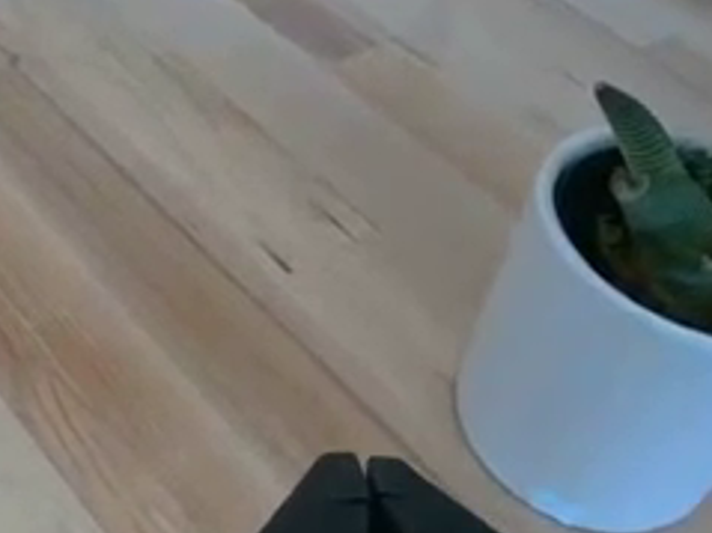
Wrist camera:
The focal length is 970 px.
What's the depth to the point at (195, 314)?
=> The picture puts the point at (195, 314) at a depth of 270 millimetres.
what is distance of the point at (52, 474) to the camera
=> In this image, the depth of the point at (52, 474) is roughly 224 millimetres.
What is the depth value of the point at (168, 326)?
=> The point at (168, 326) sits 265 millimetres from the camera.
I want to know how far the point at (388, 132) is from the camera.
=> The camera sees the point at (388, 132) at a depth of 347 millimetres.
